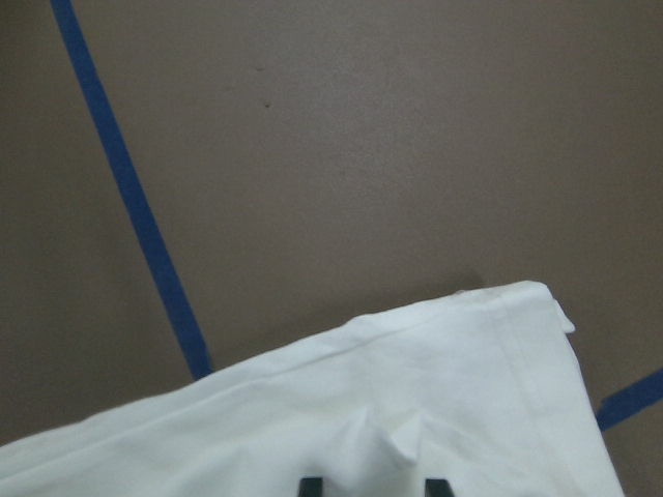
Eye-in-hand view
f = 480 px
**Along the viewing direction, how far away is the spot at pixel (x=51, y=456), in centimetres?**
18.2 cm

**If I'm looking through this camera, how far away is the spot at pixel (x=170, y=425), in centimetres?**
18.4 cm

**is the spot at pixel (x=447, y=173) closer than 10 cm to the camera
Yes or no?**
no

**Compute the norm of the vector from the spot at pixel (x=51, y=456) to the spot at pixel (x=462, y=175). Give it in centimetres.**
20.5 cm

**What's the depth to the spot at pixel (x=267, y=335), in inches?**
7.9 in

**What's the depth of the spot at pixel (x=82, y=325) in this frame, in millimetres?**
204 mm

